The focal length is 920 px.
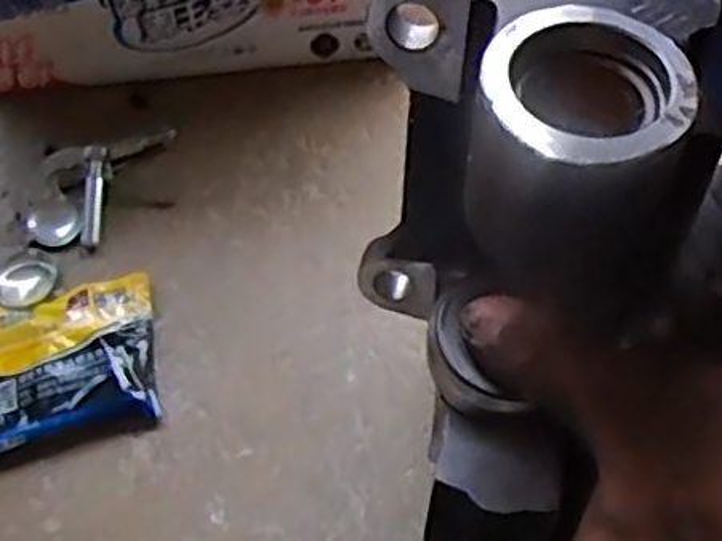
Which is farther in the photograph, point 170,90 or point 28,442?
point 170,90

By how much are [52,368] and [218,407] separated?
0.09m

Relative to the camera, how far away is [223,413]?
0.47 meters

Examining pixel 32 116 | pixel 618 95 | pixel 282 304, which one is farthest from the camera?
pixel 32 116

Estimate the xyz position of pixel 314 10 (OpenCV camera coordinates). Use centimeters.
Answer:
(-2.8, -15.5, 55.0)

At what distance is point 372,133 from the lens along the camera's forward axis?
565 mm

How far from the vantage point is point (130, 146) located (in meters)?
0.55

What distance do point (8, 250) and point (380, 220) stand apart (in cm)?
21.4

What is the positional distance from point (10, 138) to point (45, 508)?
232 mm

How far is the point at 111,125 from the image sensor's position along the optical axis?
1.846ft

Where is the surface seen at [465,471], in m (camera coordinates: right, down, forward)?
(0.030, 0.058, 0.268)

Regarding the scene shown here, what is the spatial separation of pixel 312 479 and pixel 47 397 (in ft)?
0.46

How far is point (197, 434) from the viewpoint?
46.9 cm

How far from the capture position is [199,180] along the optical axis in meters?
0.54

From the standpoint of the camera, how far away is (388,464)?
1.517 feet

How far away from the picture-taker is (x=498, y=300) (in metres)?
0.26

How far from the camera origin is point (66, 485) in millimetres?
457

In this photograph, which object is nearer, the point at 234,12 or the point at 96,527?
the point at 96,527

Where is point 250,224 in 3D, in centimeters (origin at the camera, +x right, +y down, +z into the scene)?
(-6.3, -2.6, 52.3)

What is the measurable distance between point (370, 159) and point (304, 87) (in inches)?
2.76

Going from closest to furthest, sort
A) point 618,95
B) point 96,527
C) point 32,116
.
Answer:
point 618,95, point 96,527, point 32,116

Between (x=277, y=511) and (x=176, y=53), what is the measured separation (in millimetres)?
283

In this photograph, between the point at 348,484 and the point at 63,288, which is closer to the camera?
the point at 348,484
